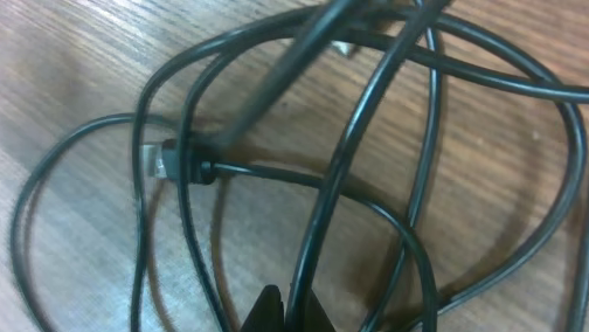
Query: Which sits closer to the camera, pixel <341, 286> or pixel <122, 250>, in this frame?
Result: pixel <341, 286>
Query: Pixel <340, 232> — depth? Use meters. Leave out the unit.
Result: 0.113
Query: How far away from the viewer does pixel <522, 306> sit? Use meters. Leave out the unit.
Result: 0.097
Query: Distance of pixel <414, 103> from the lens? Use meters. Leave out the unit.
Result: 0.108
